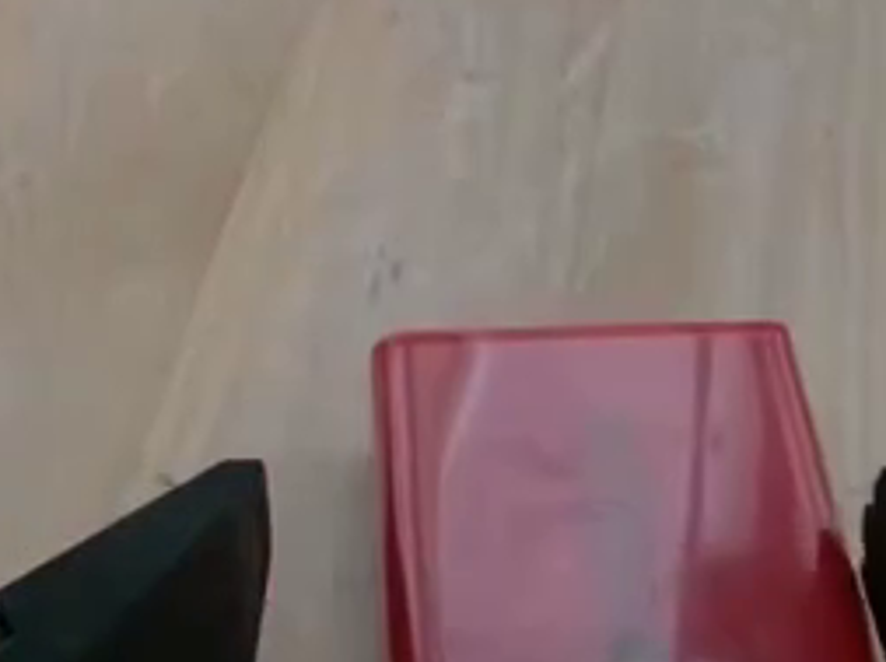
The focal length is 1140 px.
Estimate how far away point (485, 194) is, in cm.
15.7
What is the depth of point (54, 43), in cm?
16.6
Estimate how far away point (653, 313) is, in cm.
14.8
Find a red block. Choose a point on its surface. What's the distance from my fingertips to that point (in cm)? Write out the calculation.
Where the fingertips would meet: at (559, 505), depth ≈ 10.9 cm
Red block: at (621, 600), depth ≈ 10.2 cm
Forward = object depth − fingertip depth = 10.2 − 10.9 = -0.7 cm
Right of the fingertips ≈ 0.5 cm
Down from the fingertips ≈ 0.7 cm
Total distance = √(forward² + right² + down²) = √((-0.7)² + 0.5² + 0.7²) = 1.1 cm
